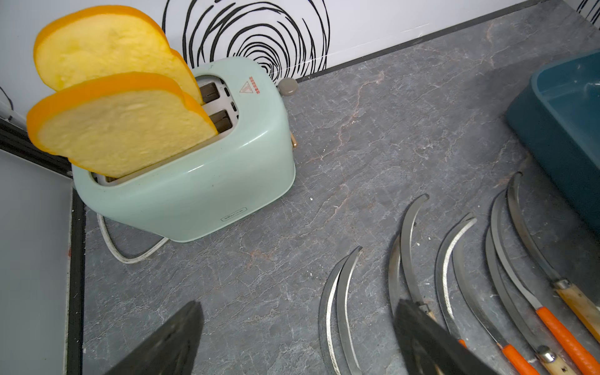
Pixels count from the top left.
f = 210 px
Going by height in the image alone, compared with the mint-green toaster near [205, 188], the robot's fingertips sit lower.
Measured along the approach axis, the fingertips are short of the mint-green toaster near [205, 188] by 137 millimeters.
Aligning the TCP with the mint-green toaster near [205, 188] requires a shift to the left.
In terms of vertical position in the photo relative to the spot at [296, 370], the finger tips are further up.
